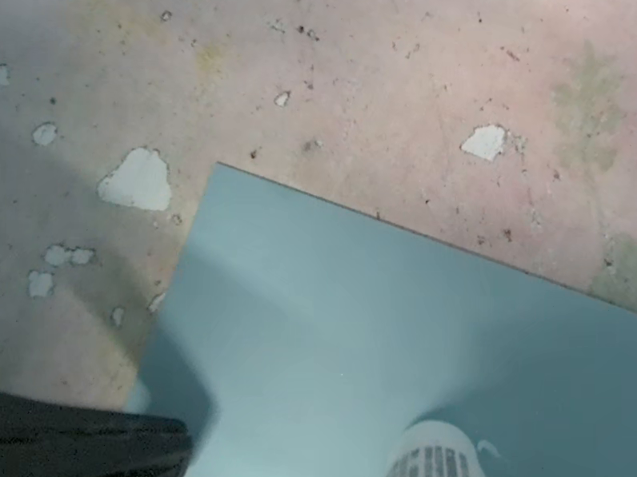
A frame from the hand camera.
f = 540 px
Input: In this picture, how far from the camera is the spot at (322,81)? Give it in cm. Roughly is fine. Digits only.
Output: 16
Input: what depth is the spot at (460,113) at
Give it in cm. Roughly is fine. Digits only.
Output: 15
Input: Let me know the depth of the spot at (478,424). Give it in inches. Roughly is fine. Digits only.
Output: 6
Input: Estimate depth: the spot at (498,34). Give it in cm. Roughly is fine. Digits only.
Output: 15
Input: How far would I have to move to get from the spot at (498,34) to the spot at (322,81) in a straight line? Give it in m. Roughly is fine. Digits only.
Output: 0.05
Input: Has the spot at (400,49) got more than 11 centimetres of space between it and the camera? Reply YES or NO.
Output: YES.
